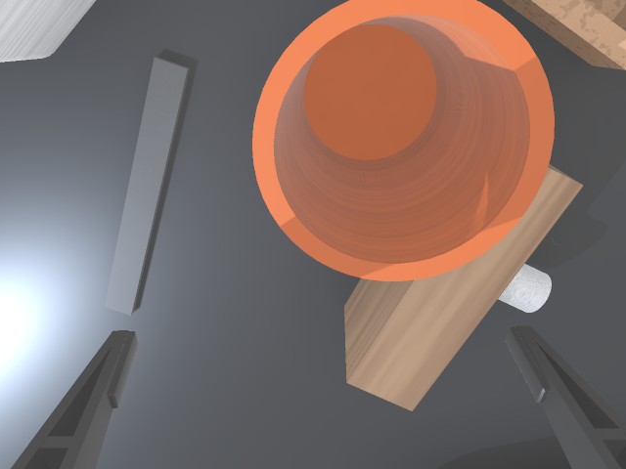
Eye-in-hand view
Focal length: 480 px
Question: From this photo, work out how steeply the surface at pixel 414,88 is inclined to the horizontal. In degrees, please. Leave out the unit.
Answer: 0

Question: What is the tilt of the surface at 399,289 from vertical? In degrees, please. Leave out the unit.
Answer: 0

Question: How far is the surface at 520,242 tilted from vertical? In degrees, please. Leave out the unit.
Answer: 90

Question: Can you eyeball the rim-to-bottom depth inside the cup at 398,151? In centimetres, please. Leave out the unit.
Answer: 8.1

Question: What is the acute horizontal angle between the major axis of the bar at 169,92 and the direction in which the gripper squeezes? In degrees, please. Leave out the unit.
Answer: 72

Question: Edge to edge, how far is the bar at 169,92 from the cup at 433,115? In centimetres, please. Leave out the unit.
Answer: 3.6

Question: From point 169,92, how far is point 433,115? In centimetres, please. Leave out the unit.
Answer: 8.9

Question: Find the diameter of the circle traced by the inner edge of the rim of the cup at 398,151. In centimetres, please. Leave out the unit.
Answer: 4.5

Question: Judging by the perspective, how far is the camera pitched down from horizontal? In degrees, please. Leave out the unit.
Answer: 67

